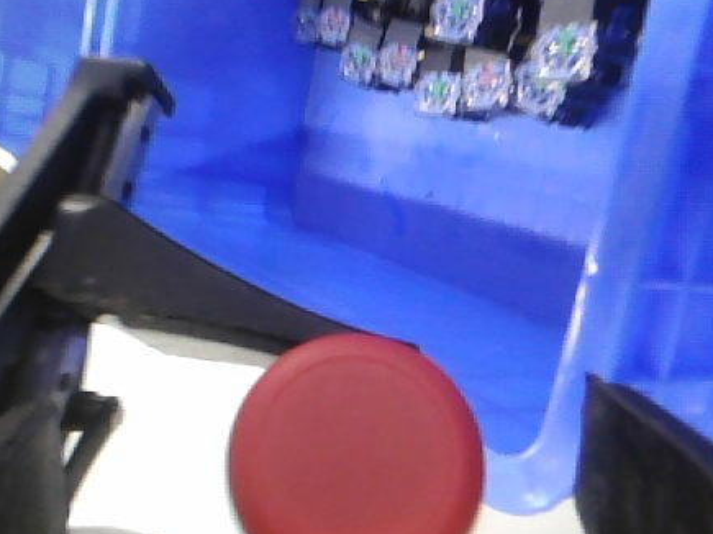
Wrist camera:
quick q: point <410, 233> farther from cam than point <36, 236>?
yes

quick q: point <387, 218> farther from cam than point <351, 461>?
yes

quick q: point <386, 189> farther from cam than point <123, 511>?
no

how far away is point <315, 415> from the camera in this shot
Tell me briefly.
Around 4.7 inches.

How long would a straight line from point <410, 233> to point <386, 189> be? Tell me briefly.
About 1.5 inches apart.

